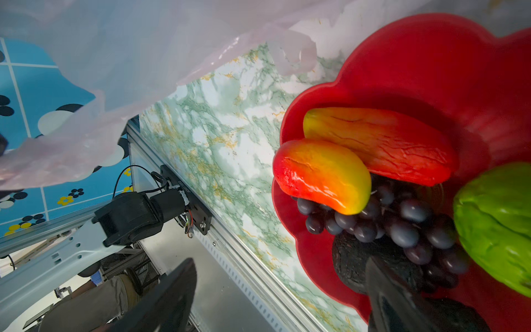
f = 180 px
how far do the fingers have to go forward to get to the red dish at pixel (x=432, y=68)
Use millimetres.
Something like 81 millimetres.
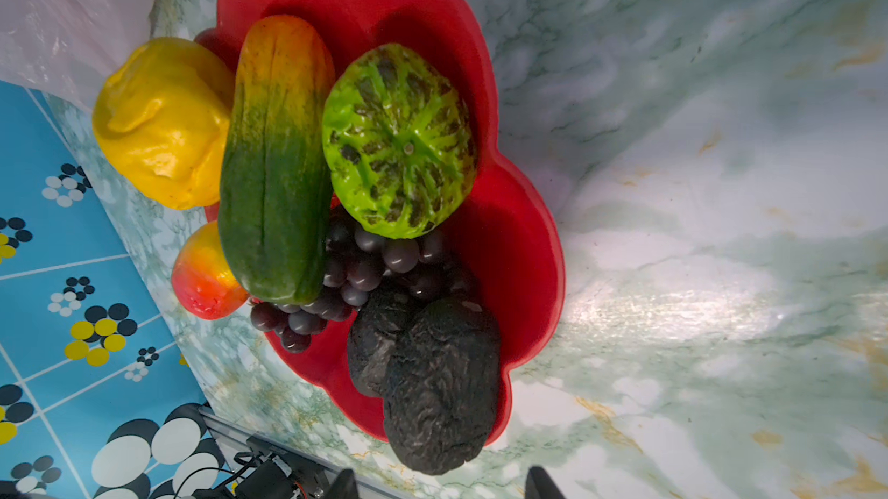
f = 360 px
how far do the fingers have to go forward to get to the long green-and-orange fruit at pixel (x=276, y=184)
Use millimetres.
Something like 90 millimetres.
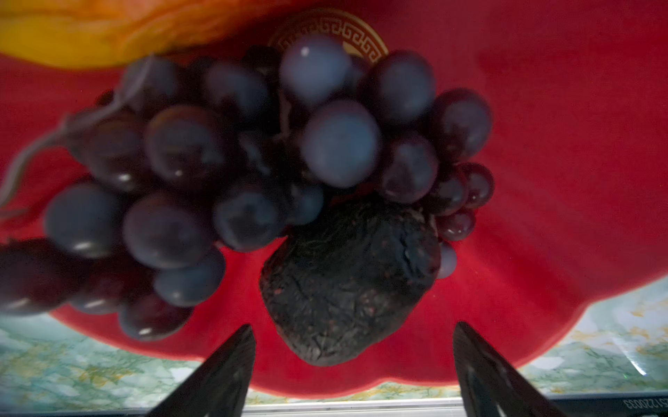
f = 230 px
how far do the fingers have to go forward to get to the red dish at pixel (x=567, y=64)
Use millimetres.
Something like 32 millimetres.
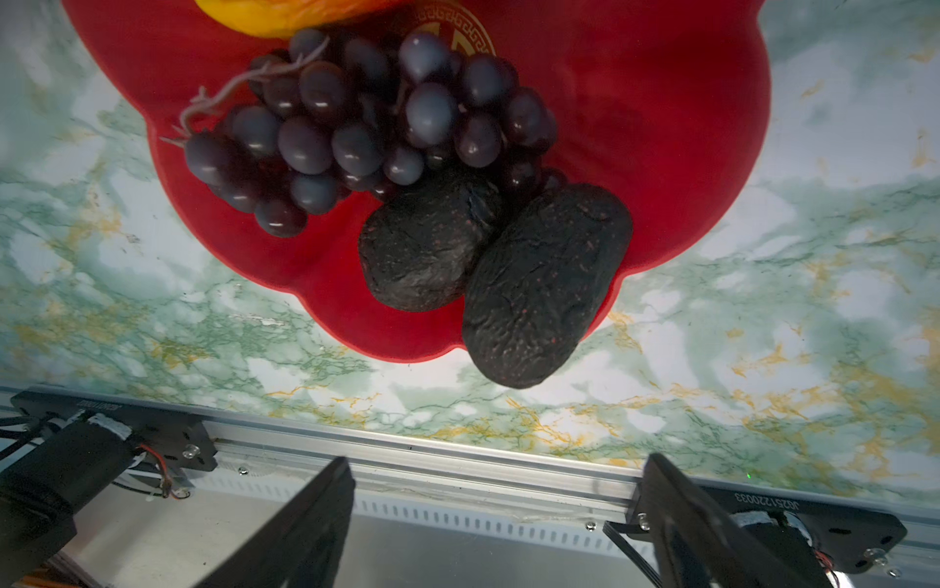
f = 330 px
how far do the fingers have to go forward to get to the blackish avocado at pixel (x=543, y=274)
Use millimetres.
Something like 47 millimetres.
